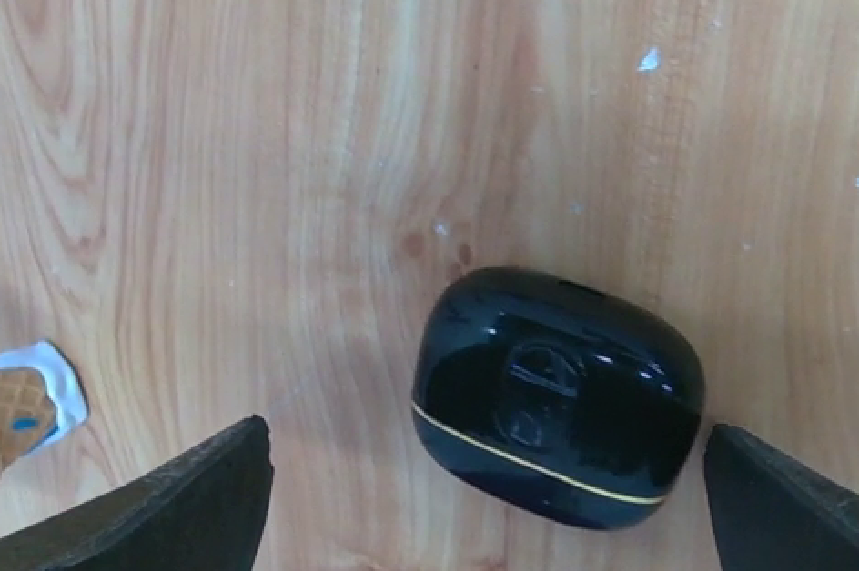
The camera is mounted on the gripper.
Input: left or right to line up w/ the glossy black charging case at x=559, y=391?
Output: right
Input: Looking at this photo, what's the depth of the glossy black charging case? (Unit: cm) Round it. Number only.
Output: 14
